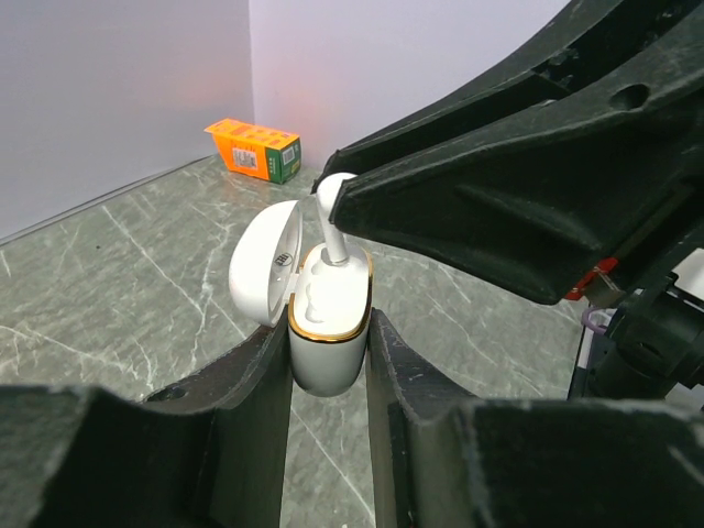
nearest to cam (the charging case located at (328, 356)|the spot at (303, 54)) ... charging case located at (328, 356)
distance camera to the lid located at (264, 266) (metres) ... 0.11
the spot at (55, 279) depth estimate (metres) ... 0.54
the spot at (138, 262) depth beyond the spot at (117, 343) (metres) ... 0.11
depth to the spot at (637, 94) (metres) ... 0.10
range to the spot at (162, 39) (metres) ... 0.69
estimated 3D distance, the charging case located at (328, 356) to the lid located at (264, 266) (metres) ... 0.03
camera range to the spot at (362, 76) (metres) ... 0.74
